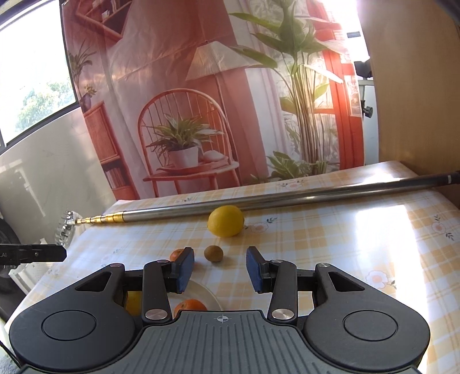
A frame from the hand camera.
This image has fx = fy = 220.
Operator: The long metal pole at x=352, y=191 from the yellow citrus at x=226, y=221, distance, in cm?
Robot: about 24.2 centimetres
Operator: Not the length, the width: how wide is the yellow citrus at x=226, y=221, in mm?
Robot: about 60 millimetres
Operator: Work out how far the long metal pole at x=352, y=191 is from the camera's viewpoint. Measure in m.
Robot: about 0.347 metres
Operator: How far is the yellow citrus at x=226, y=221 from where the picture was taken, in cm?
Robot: about 34.5 centimetres
